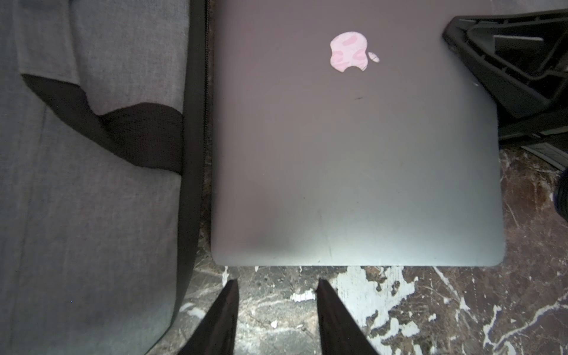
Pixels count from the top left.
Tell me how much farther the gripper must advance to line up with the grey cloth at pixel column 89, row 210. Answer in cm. 2.3 cm
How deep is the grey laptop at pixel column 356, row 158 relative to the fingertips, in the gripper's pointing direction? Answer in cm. 6.8 cm
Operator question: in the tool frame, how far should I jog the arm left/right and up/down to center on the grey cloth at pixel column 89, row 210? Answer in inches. left 3.9 in / up 1.0 in
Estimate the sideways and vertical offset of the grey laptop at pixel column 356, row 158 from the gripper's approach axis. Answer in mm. right 55 mm / up 36 mm
